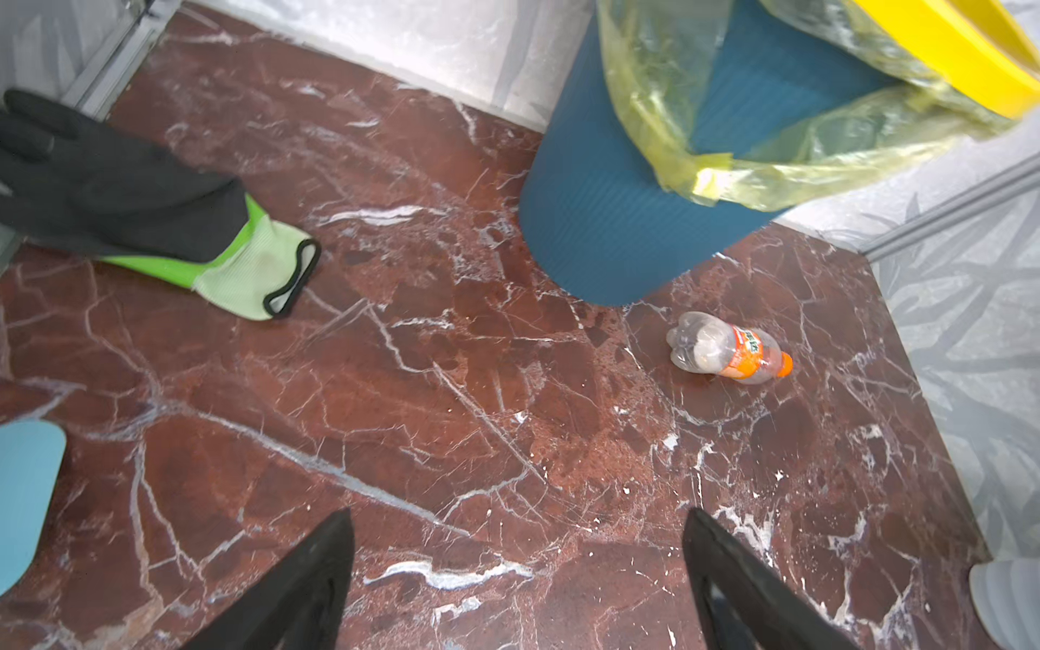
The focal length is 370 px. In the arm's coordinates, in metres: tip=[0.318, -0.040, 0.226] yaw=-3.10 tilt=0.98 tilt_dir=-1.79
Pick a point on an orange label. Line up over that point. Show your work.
Orange label: at (745, 362)
Going straight down, the gripper lands at: (411, 526)
Gap right in the image ≈ 0.328 m
Gap up in the image ≈ 0.144 m
Image right, in the arm's axes = (cos(yaw), sin(yaw)) = (cos(-3.10), sin(-3.10)) = (-0.999, -0.042)
Image up, in the arm's axes = (-sin(yaw), cos(yaw)) = (0.042, -0.999)
Move = gap right × image right + gap up × image up = 0.328 × (-0.999, -0.042) + 0.144 × (0.042, -0.999) = (-0.322, -0.158) m
Goal = tip + move = (0.318, -0.040) + (-0.322, -0.158) = (-0.004, -0.198) m
Length of the move = √((-0.322)² + (-0.158)²) = 0.359 m
Lined up already (within 0.02 m)? 0.359 ≥ 0.02, so no
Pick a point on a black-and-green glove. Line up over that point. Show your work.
Black-and-green glove: at (106, 199)
Going straight down, the gripper lands at: (411, 526)
Gap right in the image ≈ -0.241 m
Gap up in the image ≈ 0.197 m
Image right, in the arm's axes = (cos(yaw), sin(yaw)) = (cos(-3.10), sin(-3.10)) = (-0.999, -0.042)
Image up, in the arm's axes = (-sin(yaw), cos(yaw)) = (0.042, -0.999)
Move = gap right × image right + gap up × image up = -0.241 × (-0.999, -0.042) + 0.197 × (0.042, -0.999) = (0.249, -0.187) m
Goal = tip + move = (0.318, -0.040) + (0.249, -0.187) = (0.567, -0.227) m
Length of the move = √(0.249² + (-0.187)²) = 0.311 m
Lined up already (within 0.02 m)? 0.311 ≥ 0.02, so no
